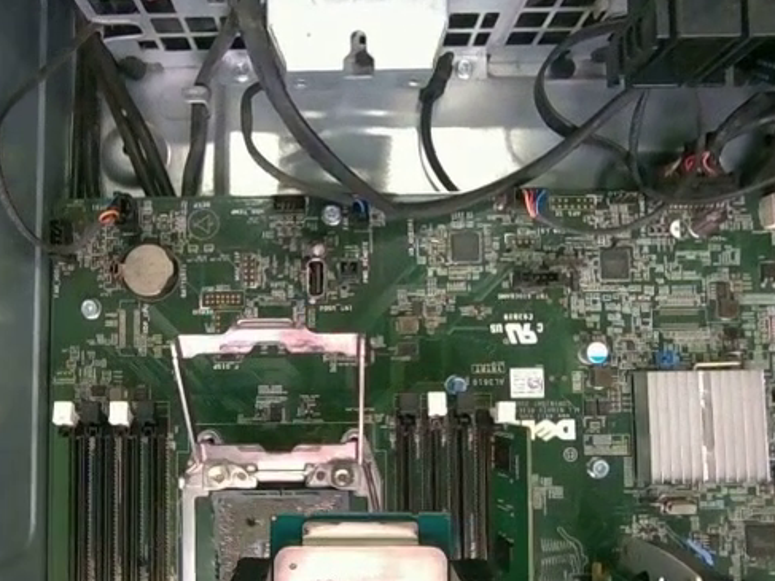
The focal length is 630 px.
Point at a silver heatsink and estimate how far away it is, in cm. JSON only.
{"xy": [702, 419], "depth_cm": 23.0}
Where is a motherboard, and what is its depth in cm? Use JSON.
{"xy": [610, 406], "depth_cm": 24.0}
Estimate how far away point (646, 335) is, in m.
0.24
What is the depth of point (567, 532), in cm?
23.8
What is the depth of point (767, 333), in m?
0.24
